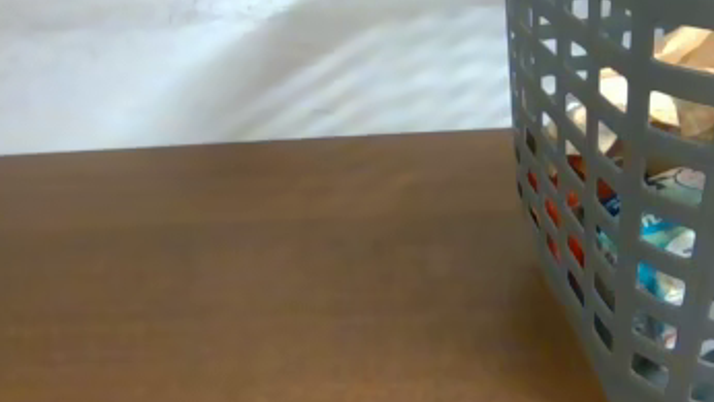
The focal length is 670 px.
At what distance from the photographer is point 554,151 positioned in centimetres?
33.7

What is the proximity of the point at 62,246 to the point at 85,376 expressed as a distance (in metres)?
0.155

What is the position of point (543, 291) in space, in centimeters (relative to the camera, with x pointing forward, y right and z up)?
(40.7, 11.2, -5.5)

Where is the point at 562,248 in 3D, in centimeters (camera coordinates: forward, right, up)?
(36.0, 10.9, -2.6)

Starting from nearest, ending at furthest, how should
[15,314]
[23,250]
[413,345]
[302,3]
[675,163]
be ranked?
[675,163], [413,345], [15,314], [23,250], [302,3]

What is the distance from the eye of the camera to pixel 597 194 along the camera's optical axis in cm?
28.3

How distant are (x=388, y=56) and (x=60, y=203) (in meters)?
0.307

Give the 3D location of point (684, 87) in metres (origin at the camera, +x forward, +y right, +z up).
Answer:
(0.206, 0.099, 0.034)

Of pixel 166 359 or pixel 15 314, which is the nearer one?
pixel 166 359

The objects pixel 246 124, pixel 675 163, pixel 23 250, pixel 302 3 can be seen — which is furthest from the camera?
pixel 246 124

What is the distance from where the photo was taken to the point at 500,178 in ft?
1.758

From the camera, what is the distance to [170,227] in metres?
0.503

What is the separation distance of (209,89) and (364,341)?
331 mm

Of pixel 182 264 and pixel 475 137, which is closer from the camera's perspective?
pixel 182 264

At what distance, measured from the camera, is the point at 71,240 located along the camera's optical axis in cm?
49.7

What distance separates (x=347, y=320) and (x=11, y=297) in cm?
22.7

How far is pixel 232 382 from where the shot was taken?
35.4 cm

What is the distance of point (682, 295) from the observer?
256mm

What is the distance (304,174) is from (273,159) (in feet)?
0.144

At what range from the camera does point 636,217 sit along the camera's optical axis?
0.248 meters

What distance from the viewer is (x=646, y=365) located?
302 mm

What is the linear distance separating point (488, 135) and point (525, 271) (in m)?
0.214

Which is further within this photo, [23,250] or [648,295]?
[23,250]
